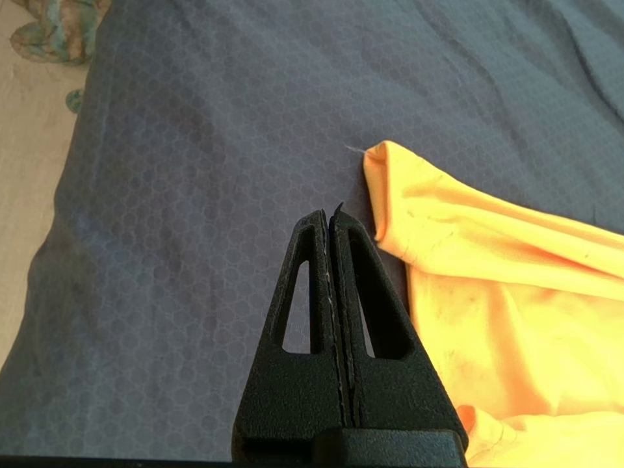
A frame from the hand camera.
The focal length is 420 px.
**Estimate the camera's range to the point at (132, 408). (in m)**
It's 0.170 m away.

**Estimate the camera's range to the point at (242, 364). (in m)**
It's 0.185 m away.

**Estimate the camera's range to the point at (543, 116). (in m)**
It's 0.295 m away.

**Estimate the camera's range to the point at (109, 194). (in m)**
It's 0.192 m away.

**Estimate the camera's range to the point at (134, 370). (in m)**
It's 0.173 m away.

**Estimate the camera's range to the point at (15, 150). (in m)**
It's 0.680 m away.

**Depth estimate for the point at (246, 82), please. (in m)**
Somewhere near 0.213 m.

**Checking: how far is the point at (15, 150) from the point at (109, 194) in m?**
Estimated: 0.645 m.

